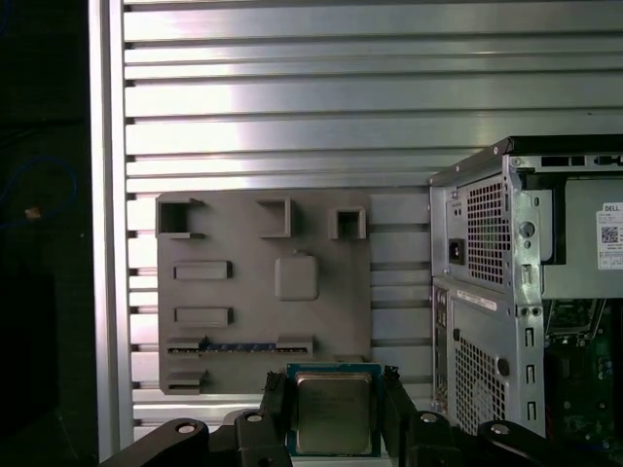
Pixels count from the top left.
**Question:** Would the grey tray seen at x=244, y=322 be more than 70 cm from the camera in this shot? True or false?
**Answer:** False.

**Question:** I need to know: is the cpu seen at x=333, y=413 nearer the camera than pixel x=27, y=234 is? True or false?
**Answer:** True.

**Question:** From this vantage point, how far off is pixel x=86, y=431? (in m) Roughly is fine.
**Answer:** ~1.23 m.

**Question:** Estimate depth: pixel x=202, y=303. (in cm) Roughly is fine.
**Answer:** ~39 cm.

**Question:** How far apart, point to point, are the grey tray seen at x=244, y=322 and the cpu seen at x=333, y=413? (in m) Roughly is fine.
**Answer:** ~0.26 m.

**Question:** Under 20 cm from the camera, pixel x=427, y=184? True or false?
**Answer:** False.

